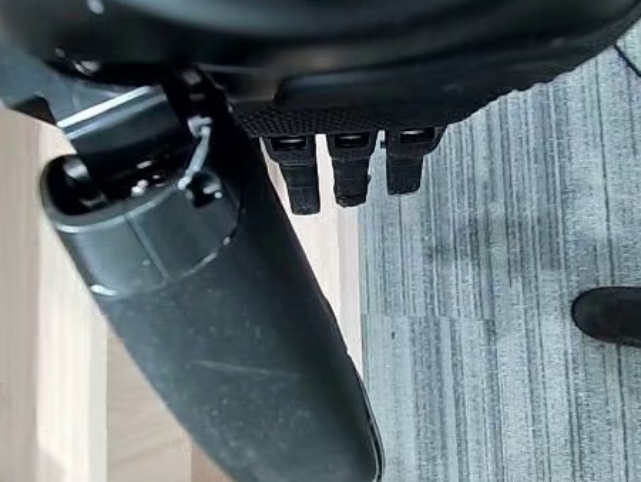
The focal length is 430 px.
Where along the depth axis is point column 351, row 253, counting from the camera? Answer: ~72.8 cm
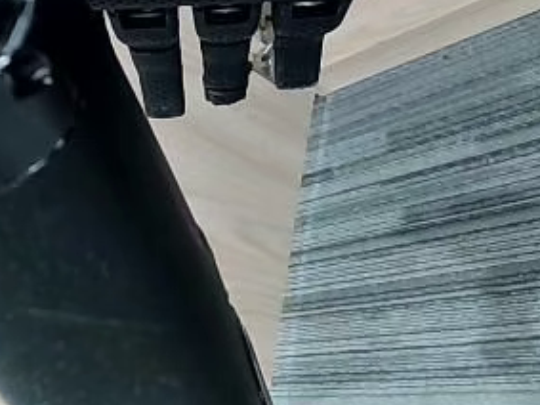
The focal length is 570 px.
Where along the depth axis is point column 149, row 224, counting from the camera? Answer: ~7.1 cm
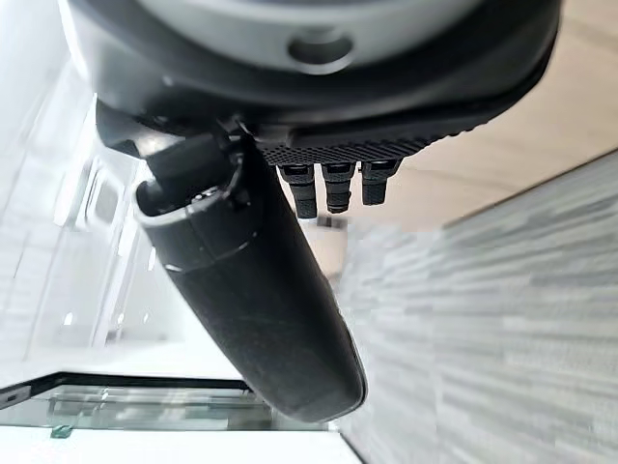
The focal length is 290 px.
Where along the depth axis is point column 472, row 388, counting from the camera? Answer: ~98.7 cm
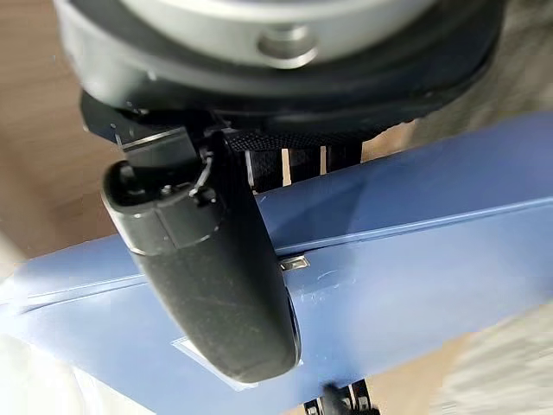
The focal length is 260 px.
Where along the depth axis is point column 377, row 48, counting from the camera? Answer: ~4.8 cm
